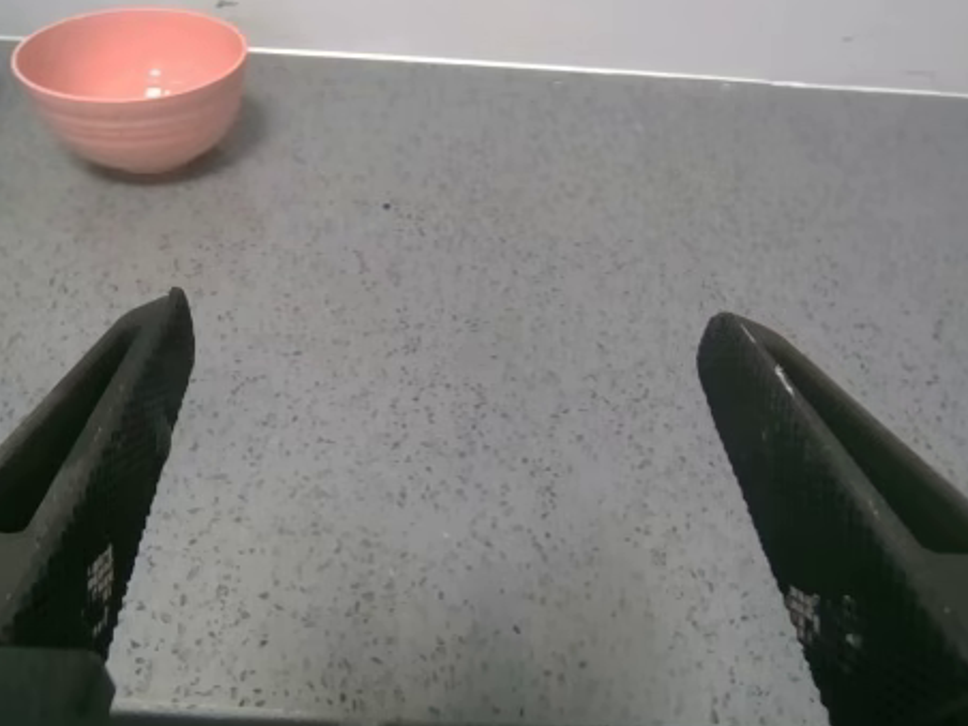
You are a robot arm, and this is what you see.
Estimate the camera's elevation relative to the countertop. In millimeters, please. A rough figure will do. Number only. 258
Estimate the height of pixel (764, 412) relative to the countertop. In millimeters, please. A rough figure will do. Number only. 187
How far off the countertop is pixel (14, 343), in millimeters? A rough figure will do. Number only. 0
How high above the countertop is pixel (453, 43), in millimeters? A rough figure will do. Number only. 16
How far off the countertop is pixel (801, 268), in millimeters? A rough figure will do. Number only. 0
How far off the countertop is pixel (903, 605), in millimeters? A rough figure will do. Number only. 194
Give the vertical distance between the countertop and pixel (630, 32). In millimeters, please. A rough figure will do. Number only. 34
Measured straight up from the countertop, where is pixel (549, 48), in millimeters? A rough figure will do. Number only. 16
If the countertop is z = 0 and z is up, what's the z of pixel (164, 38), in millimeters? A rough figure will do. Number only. 55
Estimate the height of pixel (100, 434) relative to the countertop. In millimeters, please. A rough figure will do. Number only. 192
